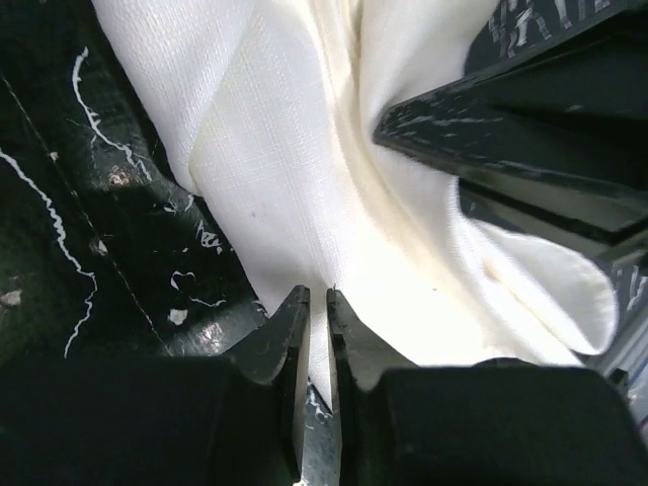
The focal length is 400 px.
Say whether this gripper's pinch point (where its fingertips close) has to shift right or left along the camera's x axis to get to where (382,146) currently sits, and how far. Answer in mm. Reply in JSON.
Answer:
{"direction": "right", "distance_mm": 22}

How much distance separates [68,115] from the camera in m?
0.113

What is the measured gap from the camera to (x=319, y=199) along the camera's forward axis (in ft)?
0.466

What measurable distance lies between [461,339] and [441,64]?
13.3 centimetres

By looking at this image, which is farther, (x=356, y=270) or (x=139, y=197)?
(x=356, y=270)

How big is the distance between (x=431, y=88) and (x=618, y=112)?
0.068 m

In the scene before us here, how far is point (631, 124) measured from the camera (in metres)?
0.100

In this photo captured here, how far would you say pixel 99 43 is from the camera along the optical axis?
114mm

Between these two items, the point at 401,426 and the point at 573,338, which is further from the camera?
the point at 573,338

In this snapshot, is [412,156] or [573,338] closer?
[412,156]

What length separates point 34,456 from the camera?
0.097 ft

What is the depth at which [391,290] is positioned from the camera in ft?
0.577

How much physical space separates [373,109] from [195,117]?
6.5cm

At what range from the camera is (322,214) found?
14.4 centimetres

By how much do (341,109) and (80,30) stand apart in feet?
0.283

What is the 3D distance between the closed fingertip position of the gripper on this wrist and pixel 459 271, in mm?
55

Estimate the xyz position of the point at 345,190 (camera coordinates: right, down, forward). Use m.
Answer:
(0.008, -0.021, 0.152)

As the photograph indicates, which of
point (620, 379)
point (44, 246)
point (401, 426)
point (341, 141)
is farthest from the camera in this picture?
point (620, 379)

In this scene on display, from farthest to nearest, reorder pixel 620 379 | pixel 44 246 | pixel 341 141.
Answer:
pixel 620 379
pixel 341 141
pixel 44 246

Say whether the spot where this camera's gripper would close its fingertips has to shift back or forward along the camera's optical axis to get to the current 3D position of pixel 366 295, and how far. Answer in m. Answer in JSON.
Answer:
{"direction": "forward", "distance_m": 0.019}

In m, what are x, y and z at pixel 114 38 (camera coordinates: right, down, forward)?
(-0.058, -0.058, 0.108)

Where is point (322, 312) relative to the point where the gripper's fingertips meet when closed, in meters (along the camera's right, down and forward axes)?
(0.001, 0.007, 0.008)

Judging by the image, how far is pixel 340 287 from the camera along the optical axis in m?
0.157

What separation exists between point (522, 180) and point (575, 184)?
0.042 ft

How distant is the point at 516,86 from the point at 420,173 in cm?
3.9

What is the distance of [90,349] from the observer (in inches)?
5.07

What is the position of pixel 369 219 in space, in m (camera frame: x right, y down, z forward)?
(0.018, -0.011, 0.162)
